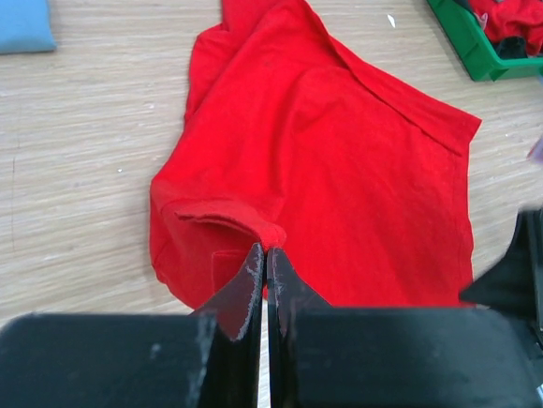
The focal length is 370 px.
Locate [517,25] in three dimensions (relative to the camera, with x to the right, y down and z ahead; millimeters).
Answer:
(434, -314, 640)

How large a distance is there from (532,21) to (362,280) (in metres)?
0.569

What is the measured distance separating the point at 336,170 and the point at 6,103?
15.71 inches

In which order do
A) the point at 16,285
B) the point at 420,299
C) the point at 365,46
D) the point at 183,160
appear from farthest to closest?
the point at 365,46
the point at 420,299
the point at 183,160
the point at 16,285

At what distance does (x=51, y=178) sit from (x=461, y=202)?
21.35 inches

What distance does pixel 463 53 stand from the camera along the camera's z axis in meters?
0.675

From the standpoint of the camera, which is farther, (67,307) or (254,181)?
(254,181)

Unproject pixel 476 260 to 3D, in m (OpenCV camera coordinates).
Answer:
(0.291, 0.080, 0.514)

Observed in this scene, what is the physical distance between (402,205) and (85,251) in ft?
1.304

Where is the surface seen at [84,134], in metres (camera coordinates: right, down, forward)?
(-0.214, -0.079, 0.422)

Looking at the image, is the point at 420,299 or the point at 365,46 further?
the point at 365,46

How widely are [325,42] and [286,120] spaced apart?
17.9 centimetres

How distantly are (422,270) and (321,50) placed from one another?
365 mm

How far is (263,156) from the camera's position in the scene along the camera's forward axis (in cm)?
47.3

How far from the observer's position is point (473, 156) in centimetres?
59.6

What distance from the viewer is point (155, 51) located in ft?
1.625

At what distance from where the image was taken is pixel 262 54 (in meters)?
0.536

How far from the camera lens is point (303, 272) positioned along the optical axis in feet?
1.402

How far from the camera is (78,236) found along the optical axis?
37.8 cm

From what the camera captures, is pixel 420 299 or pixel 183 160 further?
pixel 420 299

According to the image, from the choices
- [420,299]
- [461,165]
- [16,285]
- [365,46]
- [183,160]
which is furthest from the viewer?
[365,46]

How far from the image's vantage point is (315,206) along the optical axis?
46.5 centimetres

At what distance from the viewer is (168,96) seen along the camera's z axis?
473 mm
